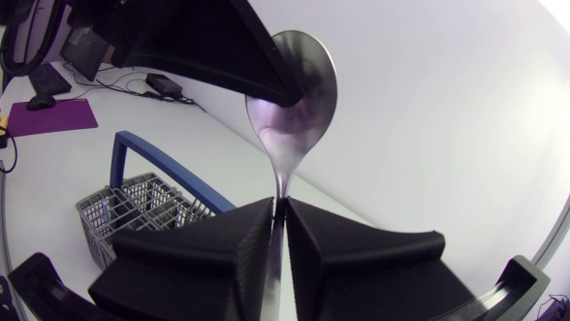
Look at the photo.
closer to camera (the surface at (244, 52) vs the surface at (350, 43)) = The surface at (244, 52).
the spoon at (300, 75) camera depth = 9.8 centimeters.
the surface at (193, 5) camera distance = 6.3 centimeters.
